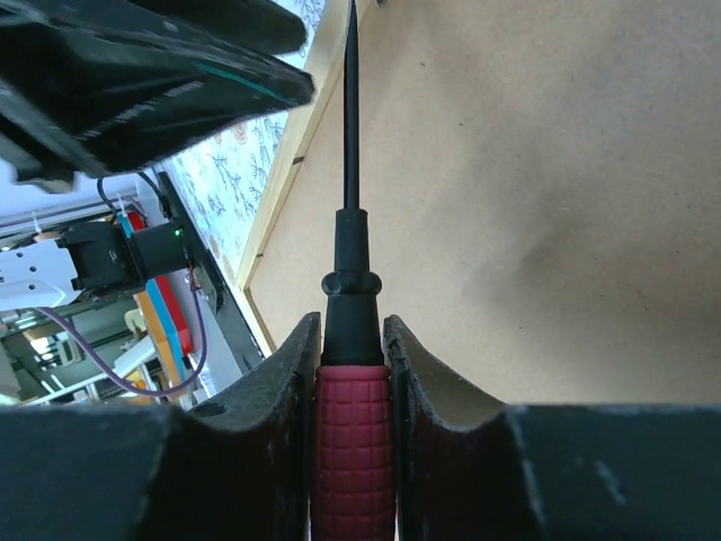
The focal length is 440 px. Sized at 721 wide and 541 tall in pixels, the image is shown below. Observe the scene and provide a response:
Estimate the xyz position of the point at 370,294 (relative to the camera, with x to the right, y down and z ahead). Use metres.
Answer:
(0.003, 0.006, 0.118)

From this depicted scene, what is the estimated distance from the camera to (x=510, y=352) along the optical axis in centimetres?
15.5

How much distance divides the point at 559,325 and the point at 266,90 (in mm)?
125

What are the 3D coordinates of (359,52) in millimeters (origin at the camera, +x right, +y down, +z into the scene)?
(0, -83, 166)

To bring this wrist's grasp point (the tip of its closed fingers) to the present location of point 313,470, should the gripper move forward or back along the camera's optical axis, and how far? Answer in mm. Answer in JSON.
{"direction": "back", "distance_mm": 47}

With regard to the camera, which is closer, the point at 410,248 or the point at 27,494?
the point at 27,494

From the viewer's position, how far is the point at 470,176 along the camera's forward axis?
0.468ft

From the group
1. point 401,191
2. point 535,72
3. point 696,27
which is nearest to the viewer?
point 696,27

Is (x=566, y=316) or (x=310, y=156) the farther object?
(x=310, y=156)

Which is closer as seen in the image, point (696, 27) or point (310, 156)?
point (696, 27)

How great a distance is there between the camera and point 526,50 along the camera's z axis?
113 millimetres

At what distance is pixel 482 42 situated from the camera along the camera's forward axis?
122mm

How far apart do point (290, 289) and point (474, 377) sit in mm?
172

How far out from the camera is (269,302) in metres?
0.369

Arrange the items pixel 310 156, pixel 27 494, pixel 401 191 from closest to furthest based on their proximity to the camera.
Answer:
pixel 27 494 < pixel 401 191 < pixel 310 156

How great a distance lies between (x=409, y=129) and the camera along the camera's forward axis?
0.158 metres

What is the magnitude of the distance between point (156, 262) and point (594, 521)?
1.851 feet

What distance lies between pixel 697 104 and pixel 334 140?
14.0 cm

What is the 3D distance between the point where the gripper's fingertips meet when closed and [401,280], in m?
0.053

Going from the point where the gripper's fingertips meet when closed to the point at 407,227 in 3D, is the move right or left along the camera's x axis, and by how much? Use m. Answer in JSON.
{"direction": "right", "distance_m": 0.022}

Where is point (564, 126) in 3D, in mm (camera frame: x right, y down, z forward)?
(52, -37, 111)

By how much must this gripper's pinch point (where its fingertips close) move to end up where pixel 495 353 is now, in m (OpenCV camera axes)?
(0.052, 0.012, 0.012)

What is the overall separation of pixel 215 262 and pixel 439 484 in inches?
19.42

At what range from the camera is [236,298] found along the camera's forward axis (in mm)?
484

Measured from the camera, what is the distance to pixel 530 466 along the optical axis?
0.035m

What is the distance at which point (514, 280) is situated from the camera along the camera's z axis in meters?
0.142
